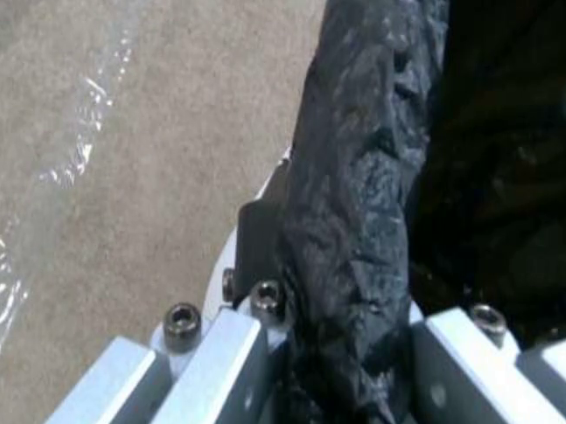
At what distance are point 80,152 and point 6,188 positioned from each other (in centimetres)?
8.1

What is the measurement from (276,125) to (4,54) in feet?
1.14

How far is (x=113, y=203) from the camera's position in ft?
1.55

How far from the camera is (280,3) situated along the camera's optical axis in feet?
2.17

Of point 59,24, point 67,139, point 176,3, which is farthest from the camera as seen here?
point 176,3

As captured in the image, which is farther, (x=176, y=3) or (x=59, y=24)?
(x=176, y=3)

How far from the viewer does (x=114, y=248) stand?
1.487 ft

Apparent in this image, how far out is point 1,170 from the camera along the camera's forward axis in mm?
452

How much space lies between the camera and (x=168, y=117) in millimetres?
533

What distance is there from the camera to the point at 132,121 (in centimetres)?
51.8

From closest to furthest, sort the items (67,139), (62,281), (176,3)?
(62,281), (67,139), (176,3)

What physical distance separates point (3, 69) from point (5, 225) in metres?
0.16

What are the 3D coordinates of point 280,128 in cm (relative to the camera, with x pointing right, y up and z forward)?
(-0.4, 8.4, 57.0)

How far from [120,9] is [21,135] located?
19.6cm

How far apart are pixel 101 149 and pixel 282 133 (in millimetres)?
227

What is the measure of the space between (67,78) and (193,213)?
0.21 metres

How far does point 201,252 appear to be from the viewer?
0.48 meters

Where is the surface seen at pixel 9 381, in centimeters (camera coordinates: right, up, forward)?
(-25.3, -11.8, 38.2)

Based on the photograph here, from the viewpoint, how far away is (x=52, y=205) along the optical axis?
453 millimetres

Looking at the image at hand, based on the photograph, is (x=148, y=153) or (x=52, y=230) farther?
(x=148, y=153)

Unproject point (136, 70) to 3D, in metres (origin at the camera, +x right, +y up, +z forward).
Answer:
(-0.192, 0.140, 0.547)

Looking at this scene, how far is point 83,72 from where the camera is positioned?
0.53m
